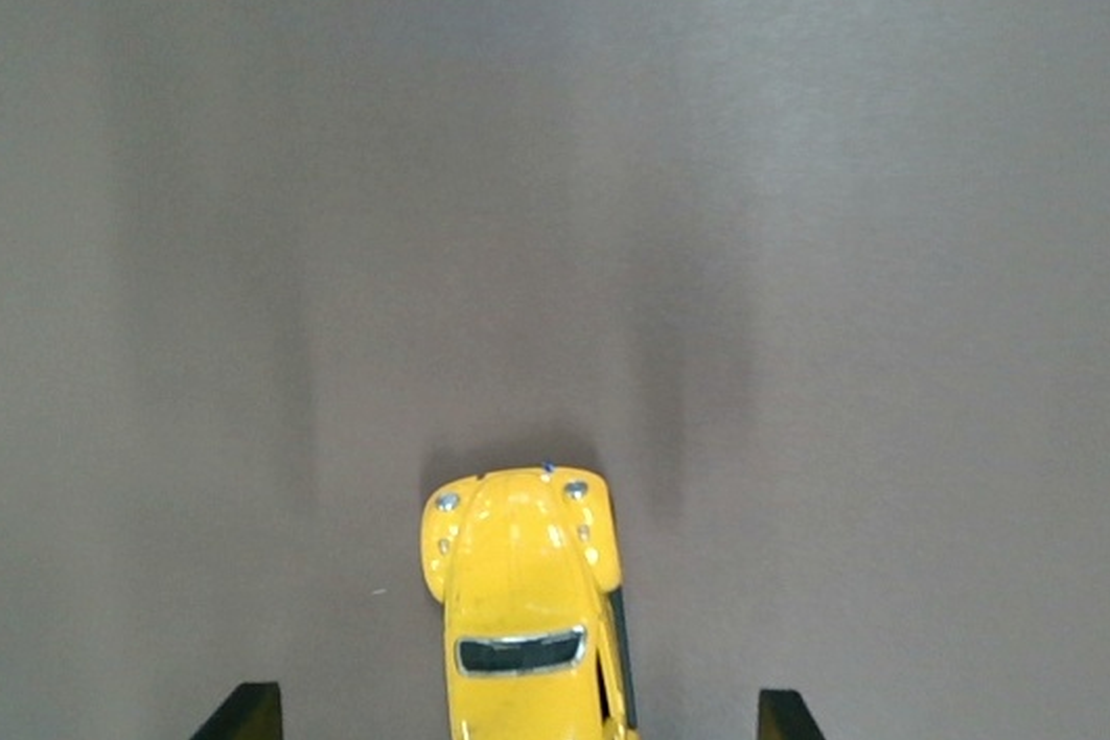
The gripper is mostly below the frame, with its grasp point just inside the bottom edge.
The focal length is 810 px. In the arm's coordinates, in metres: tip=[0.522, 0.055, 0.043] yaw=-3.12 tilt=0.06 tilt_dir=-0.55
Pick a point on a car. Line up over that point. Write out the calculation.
Car: pixel (521, 559)
Going straight down, the gripper lands at: (533, 676)
Gap right in the picture ≈ -0.003 m
Gap up in the picture ≈ 0.024 m
Picture right, in the arm's axes = (cos(yaw), sin(yaw)) = (cos(-3.12), sin(-3.12)) = (-1.000, -0.022)
Picture up, in the arm's axes = (-sin(yaw), cos(yaw)) = (0.022, -1.000)
Move = gap right * picture right + gap up * picture up = -0.003 * (-1.000, -0.022) + 0.024 * (0.022, -1.000) = (0.004, -0.024) m
Target = tip + move = (0.522, 0.055) + (0.004, -0.024) = (0.526, 0.031) m
Length of the move = sqrt(0.004^2 + (-0.024)^2) = 0.024 m
Lined up already (within 0.02 m)? 0.024 >= 0.02, so no
